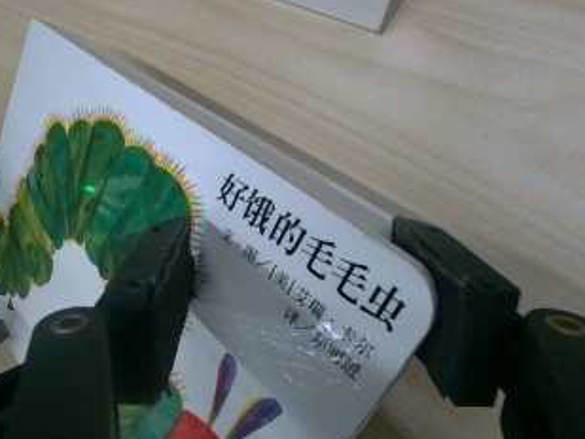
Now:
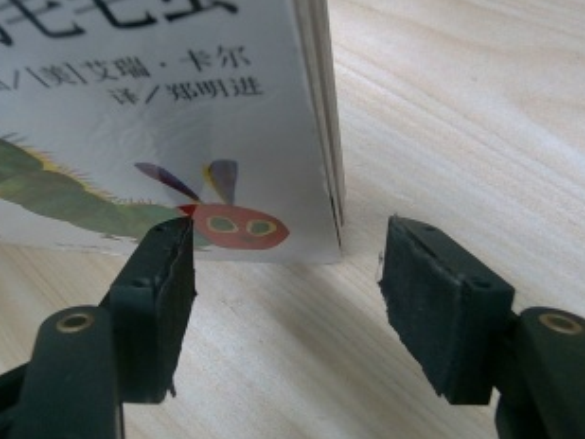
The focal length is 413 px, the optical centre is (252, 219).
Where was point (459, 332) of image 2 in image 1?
on the gripper
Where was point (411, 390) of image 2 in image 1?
out of view
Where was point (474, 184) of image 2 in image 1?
[492, 259]
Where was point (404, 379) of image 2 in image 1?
out of view
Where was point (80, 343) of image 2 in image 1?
on the gripper
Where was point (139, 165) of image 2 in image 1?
hidden
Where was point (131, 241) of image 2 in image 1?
hidden
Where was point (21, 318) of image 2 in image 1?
hidden
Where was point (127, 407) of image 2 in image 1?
out of view
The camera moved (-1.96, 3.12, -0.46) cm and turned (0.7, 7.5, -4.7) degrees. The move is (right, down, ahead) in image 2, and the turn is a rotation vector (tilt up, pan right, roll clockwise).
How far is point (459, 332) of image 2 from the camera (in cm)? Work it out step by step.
Same point in image 1: it moves with the camera, so can't triangulate
Estimated depth ≈ 7.0 cm
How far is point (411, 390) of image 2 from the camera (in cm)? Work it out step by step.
Same point in image 1: out of view, so can't triangulate
Estimated depth ≈ 12.8 cm
